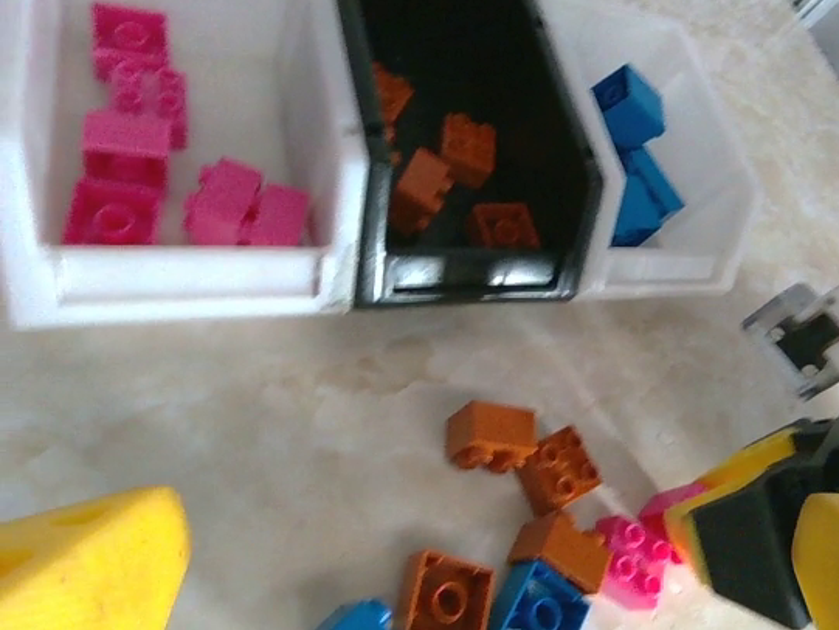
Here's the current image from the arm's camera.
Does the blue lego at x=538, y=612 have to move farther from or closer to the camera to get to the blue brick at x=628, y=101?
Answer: farther
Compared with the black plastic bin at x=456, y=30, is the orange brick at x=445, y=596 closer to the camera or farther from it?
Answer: closer
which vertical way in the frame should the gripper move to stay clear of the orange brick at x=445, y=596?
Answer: up
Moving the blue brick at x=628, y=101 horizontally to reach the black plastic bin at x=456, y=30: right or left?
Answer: left
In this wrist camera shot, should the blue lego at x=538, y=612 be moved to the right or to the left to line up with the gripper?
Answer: left
